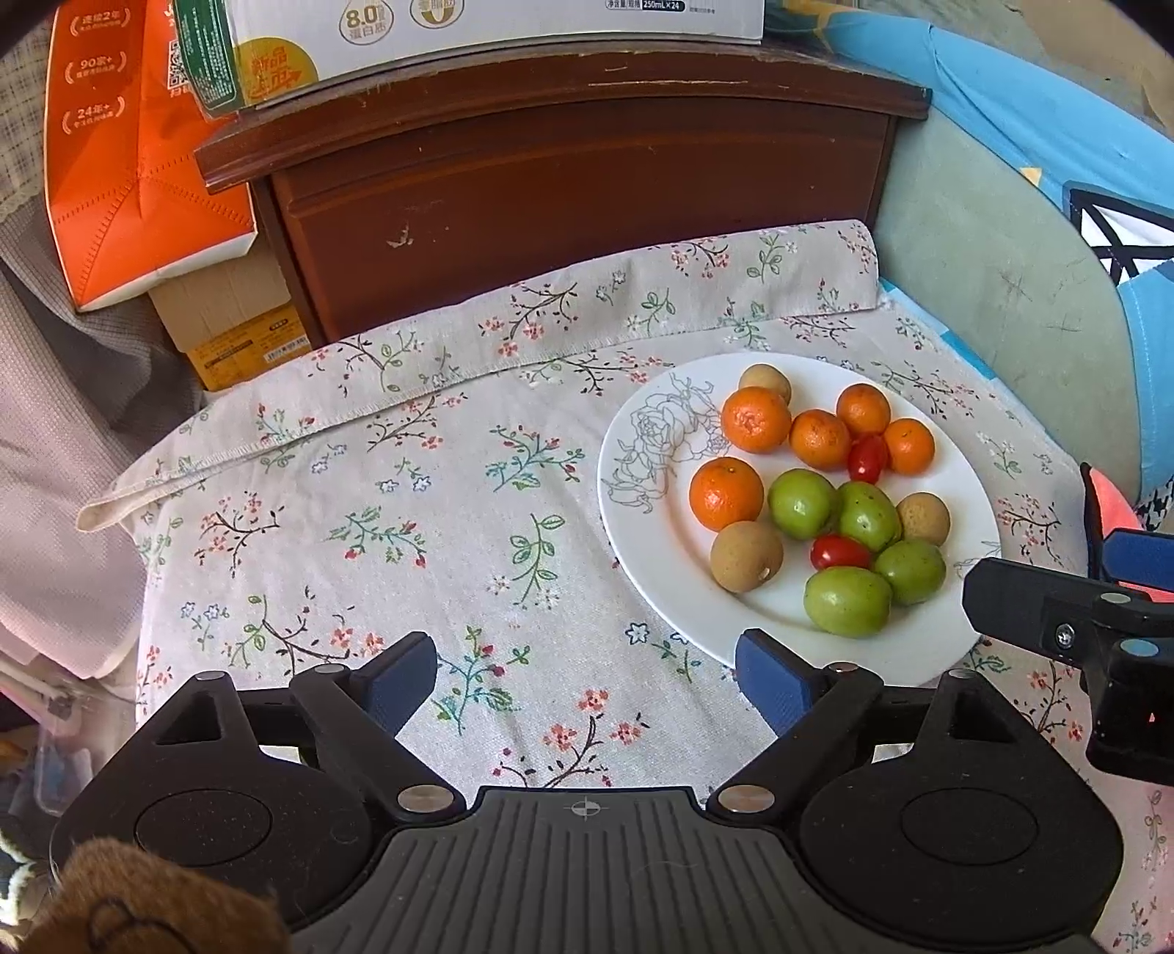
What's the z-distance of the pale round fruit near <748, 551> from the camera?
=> 20.1 centimeters
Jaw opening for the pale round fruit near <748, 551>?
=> 2.9 centimeters
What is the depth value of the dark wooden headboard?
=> 25.3 centimeters
